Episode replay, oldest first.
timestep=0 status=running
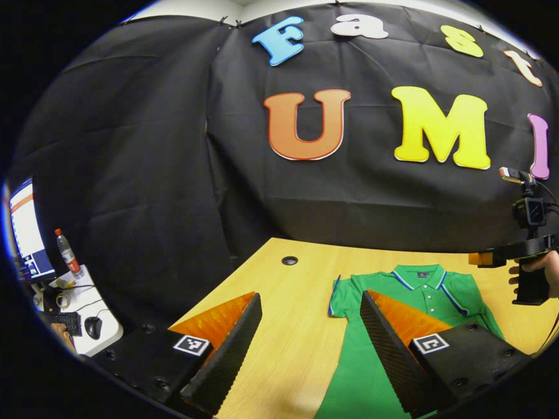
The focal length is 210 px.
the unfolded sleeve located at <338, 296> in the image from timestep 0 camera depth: 427 mm
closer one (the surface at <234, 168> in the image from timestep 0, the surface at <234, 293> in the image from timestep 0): the surface at <234, 293> in the image from timestep 0
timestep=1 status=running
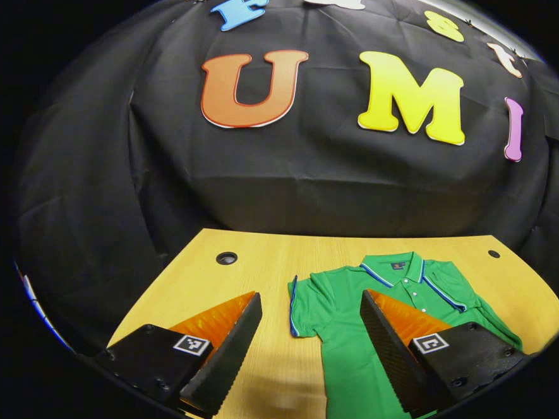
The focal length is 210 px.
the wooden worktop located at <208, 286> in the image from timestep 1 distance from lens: 362 mm
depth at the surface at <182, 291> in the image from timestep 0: 722 mm
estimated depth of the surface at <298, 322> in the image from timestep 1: 275 mm
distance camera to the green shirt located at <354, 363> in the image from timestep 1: 182 mm
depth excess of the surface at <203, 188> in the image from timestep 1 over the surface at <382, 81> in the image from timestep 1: 178 mm
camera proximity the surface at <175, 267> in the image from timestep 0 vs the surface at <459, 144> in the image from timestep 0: the surface at <459, 144> in the image from timestep 0
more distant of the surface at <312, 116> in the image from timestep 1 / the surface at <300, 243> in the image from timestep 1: the surface at <300, 243> in the image from timestep 1
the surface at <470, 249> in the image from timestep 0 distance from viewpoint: 469 mm
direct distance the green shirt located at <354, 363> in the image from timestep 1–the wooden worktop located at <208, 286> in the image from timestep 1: 305 mm
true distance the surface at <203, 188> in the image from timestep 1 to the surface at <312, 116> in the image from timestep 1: 374 mm
